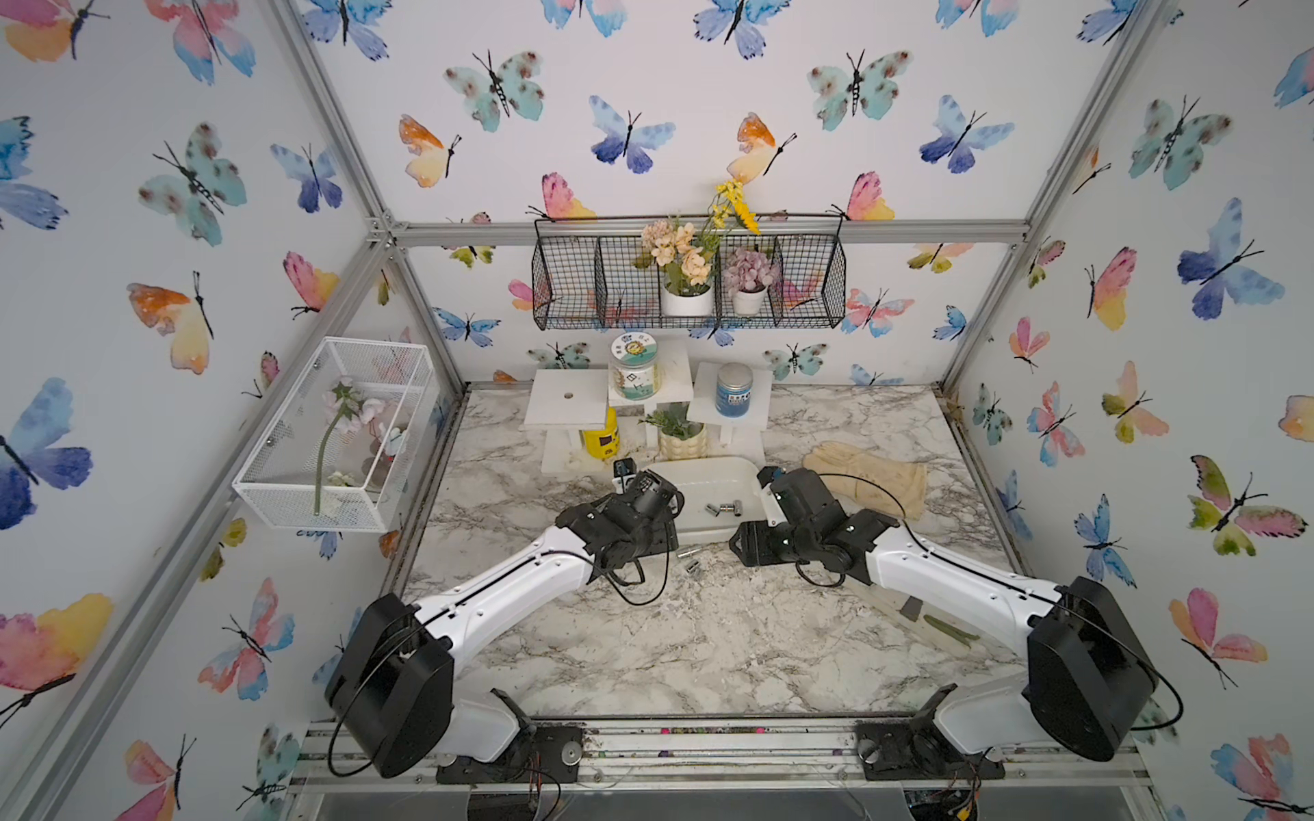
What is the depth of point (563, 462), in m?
1.080
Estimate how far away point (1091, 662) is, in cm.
42.8
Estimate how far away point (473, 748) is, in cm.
58.6
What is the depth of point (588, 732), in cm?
78.1
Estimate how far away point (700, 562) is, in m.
0.950
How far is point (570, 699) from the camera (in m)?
0.806
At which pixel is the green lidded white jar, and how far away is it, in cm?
(634, 354), 84.1 cm
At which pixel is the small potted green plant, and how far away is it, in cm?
(677, 440), 100.8 cm
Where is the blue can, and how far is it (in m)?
(733, 384), 0.906 m
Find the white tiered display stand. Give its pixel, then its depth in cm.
(564, 404), 99.1 cm
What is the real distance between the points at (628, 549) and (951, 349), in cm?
95.1
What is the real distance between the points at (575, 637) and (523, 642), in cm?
8.7
